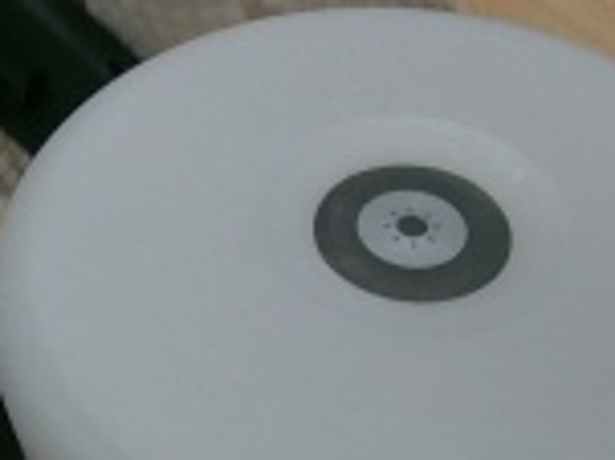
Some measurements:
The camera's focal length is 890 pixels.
Where along the depth axis is the cylinder at 417,400, counting from the camera, in meters? Return JSON.
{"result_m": 0.059}
Work out which of the spot at pixel 417,87 and the spot at pixel 99,380 is closer to the camera. Return JSON.
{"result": "spot at pixel 99,380"}
How far away from the viewer does the spot at pixel 185,116 sit, in meters? Return JSON.
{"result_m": 0.079}
Need depth of the spot at pixel 494,136 from the camera. Measure in meters. Return JSON.
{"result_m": 0.080}
